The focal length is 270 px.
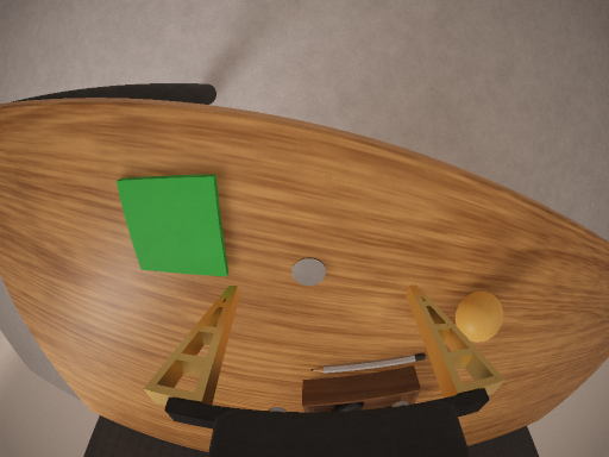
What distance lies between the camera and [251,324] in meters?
0.213

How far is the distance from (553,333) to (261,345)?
405mm

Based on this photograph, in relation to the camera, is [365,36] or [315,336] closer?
[315,336]

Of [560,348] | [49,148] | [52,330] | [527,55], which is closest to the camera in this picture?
[49,148]

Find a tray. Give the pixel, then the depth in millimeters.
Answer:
[362, 389], 236 millimeters

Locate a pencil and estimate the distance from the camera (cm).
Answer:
(370, 363), 23.5 cm

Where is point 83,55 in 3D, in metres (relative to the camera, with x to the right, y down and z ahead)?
(-1.047, -0.821, 0.785)

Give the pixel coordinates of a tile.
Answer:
[175,223]

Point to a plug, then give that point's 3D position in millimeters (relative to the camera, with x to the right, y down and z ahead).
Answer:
(349, 407), at (51, 204, 259)

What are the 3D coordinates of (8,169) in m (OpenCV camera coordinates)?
(-0.279, -0.056, 0.140)

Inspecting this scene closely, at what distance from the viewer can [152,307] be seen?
0.682 ft

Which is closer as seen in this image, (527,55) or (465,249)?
(465,249)

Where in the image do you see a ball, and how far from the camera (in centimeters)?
(479,315), 16.8 centimeters

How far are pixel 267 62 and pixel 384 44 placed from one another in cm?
46.1

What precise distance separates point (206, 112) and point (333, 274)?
13.3 cm

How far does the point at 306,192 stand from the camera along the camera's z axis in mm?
158

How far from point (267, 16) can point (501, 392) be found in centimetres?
128.5

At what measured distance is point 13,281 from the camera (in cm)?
21.0

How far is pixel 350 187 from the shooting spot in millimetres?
156

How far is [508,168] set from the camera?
106.4cm

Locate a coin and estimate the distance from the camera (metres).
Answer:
(308,271), 0.183 metres

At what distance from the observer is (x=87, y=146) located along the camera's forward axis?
0.139m

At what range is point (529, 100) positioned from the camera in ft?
2.914
